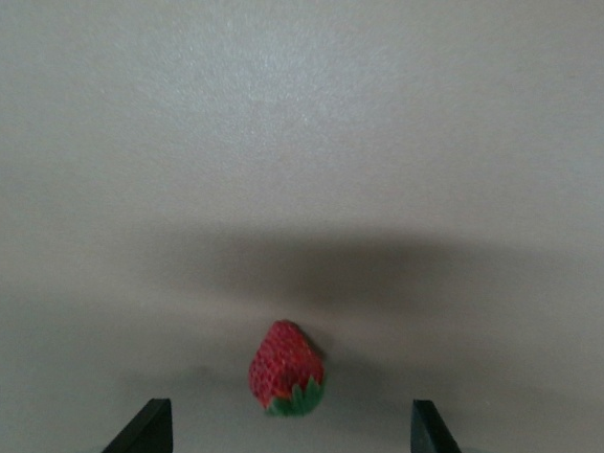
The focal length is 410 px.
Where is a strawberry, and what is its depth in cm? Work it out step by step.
Location: (286, 376)
Edge pixels: (263, 341), (310, 410)
Size in pixels = sqrt((310 - 263)**2 + (410 - 341)**2) = 83 px
Actual size ~ 3.4 cm
Distance = focal length * actual size / size in pixels = 410 * 3.4 / 83 = 16.8 cm
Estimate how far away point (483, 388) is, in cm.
18.5
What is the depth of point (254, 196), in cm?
16.9
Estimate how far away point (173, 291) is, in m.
0.18
